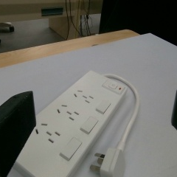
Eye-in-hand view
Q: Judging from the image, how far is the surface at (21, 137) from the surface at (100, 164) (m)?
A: 0.148 m
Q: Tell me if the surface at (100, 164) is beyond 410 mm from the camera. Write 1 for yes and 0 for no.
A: 0
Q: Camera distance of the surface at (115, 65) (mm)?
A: 404 mm
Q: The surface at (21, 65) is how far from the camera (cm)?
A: 34.9 cm
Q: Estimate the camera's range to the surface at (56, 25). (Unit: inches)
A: 74.3 in
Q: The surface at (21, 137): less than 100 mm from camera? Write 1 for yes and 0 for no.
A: 1
